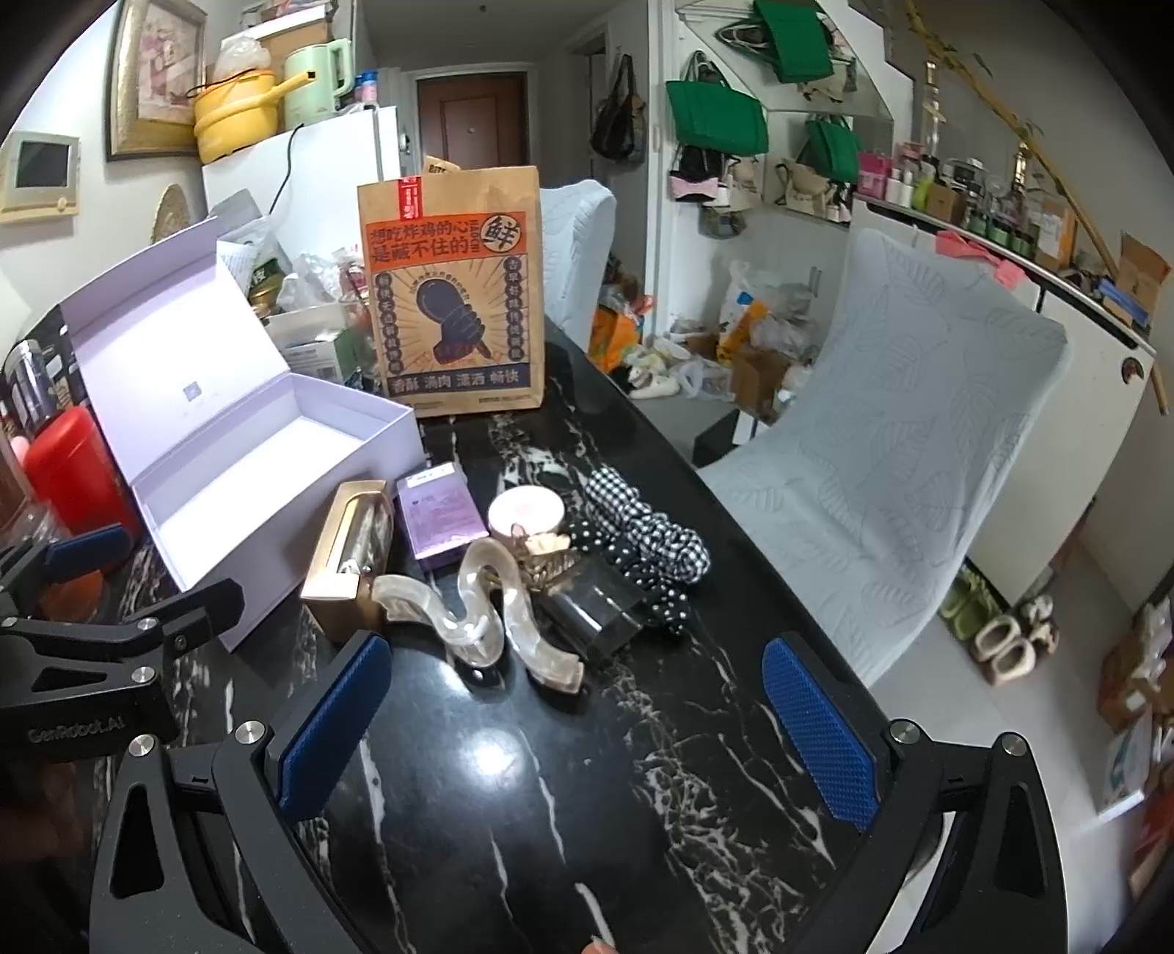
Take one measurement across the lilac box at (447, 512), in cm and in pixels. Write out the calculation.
True size ≈ 5.2 cm
Endpoints: (405, 528), (474, 503)
Size in pixels = √((474 - 405)² + (528 - 503)²) = 73 px
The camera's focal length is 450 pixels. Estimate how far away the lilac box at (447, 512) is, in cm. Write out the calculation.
Depth = focal length × true size / size in pixels = 450 × 5.2 / 73 = 32.1 cm
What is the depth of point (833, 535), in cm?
64.9
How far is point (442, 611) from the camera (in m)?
0.222
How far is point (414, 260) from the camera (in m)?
0.328
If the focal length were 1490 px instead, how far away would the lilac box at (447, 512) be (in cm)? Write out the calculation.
Depth = focal length × true size / size in pixels = 1490 × 5.2 / 73 = 106.1 cm
